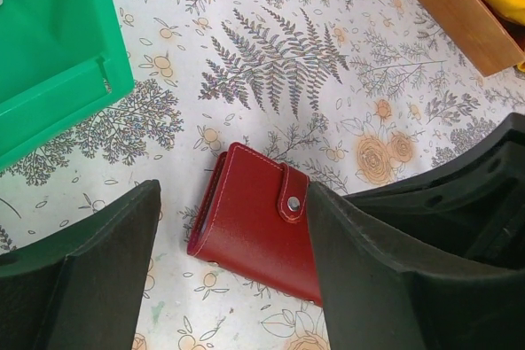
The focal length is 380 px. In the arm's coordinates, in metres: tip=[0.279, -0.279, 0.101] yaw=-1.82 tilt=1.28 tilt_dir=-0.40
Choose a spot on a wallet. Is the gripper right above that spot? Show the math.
Wallet: at (249, 232)
Going straight down, the gripper lands at: (161, 222)
Offset right in the picture ≈ 0.048 m
Offset up in the picture ≈ -0.004 m
Picture right, in the arm's axes = (cos(yaw), sin(yaw)) = (cos(-1.82), sin(-1.82)) = (-0.247, -0.969)
Picture up, in the arm's axes = (-sin(yaw), cos(yaw)) = (0.969, -0.247)
Move = offset right × picture right + offset up × picture up = 0.048 × (-0.247, -0.969) + (-0.004) × (0.969, -0.247) = (-0.016, -0.046) m
Target = tip + move = (0.279, -0.279) + (-0.016, -0.046) = (0.263, -0.325) m
Length of the move = √((-0.016)² + (-0.046)²) = 0.049 m
Lined up (within 0.02 m)? 0.049 ≥ 0.02, so no
